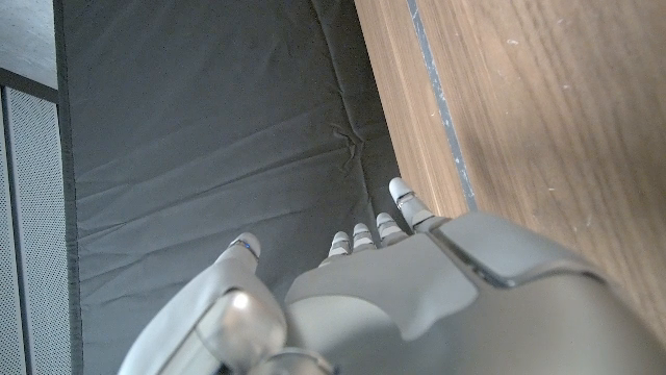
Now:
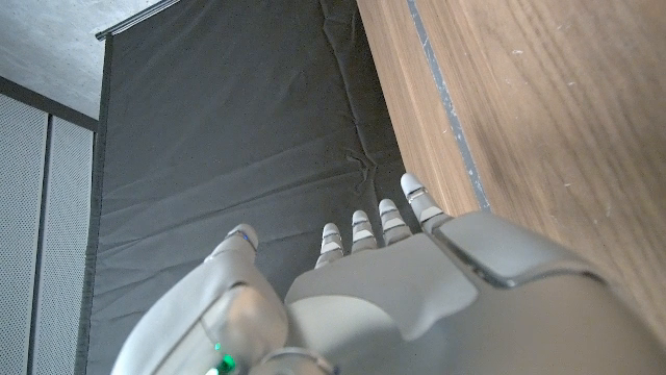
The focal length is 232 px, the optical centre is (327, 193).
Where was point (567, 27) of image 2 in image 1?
[568, 23]
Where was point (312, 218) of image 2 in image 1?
[300, 196]
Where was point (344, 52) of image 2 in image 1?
[329, 15]
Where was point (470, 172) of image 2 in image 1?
[457, 160]
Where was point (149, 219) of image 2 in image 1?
[129, 202]
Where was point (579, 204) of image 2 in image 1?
[561, 209]
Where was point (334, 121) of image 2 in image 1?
[319, 94]
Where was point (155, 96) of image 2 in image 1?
[120, 66]
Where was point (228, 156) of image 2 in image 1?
[208, 134]
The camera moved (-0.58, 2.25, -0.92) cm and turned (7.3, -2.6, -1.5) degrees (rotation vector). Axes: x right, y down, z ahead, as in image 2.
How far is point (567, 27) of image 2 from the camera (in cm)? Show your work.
Same point in image 1: (568, 23)
Lens distortion: small, but non-square pixels can throw off triangulation
Depth by eye ~ 11.6 cm
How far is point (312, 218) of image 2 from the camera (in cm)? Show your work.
Same point in image 1: (300, 196)
Lens distortion: small
Without the rotation = (300, 196) rotated by (-7.3, 2.6, 1.5) degrees = (310, 225)
Shift in y = 225 - 218 = 7 px, too small to triangulate
Depth by eye ~ 53.5 cm
